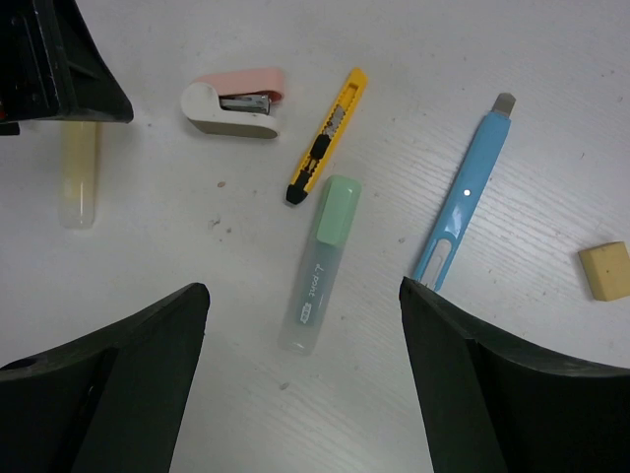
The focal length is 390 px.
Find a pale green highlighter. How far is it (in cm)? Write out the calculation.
Position in the image: (319, 261)
Endpoints: (295, 350), (345, 178)
Apparent span = √((345 − 295)² + (350 − 178)²) = 179 px
True span ≈ 11.7 cm
Depth = focal length × true span / apparent span = 390 × 11.7 / 179 = 25.5 cm
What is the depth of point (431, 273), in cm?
24.2
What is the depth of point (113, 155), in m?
0.28
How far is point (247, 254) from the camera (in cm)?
26.6
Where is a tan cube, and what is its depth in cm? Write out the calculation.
Position in the image: (604, 270)
Endpoints: (601, 245), (615, 300)
Apparent span = √((615 − 601)² + (300 − 245)²) = 57 px
True span ≈ 3.3 cm
Depth = focal length × true span / apparent span = 390 × 3.3 / 57 = 22.6 cm
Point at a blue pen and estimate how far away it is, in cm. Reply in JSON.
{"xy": [463, 196], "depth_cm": 24.6}
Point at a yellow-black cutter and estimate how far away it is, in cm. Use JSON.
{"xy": [326, 136], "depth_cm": 25.7}
